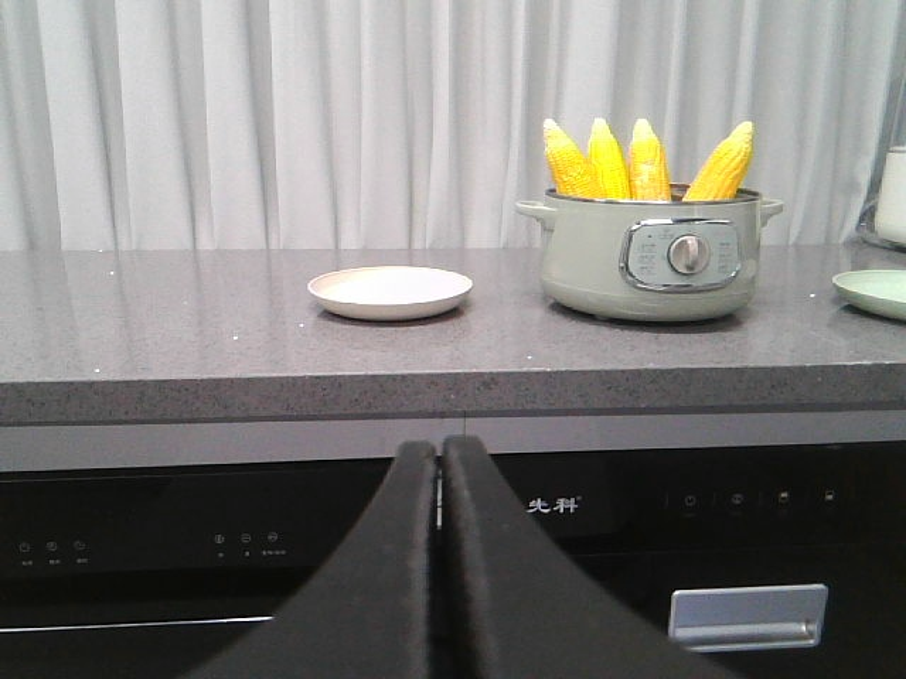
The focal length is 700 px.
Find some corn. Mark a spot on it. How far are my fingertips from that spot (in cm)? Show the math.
Where the fingertips would meet: pixel (437, 485), depth ≈ 12.0 cm
Corn: pixel (644, 159), depth ≈ 86.7 cm
Forward = object depth - fingertip depth = 86.7 - 12.0 = 74.7 cm
Right of the fingertips ≈ 25.6 cm
Down from the fingertips ≈ -21.7 cm
Distance = √(forward² + right² + down²) = √(74.7² + 25.6² + (-21.7)²) = 81.9 cm
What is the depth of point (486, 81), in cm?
116.2
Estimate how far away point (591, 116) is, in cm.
117.6
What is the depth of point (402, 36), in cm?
114.0
